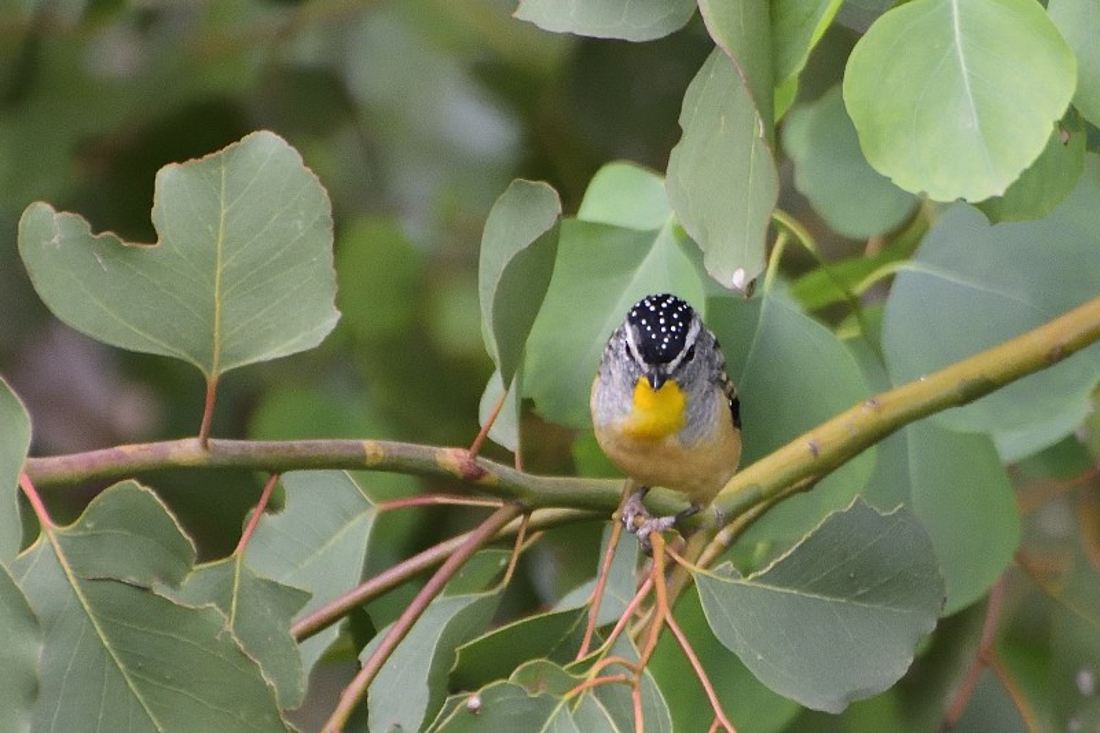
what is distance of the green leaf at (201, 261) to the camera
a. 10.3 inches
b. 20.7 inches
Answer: b. 20.7 inches
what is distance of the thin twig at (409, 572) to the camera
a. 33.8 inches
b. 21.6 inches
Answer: b. 21.6 inches
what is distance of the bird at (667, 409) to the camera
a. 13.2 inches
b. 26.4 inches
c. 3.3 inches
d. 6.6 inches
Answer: b. 26.4 inches
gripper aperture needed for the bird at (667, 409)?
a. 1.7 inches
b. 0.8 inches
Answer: a. 1.7 inches
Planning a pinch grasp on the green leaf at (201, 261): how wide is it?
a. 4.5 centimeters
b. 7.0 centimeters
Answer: b. 7.0 centimeters
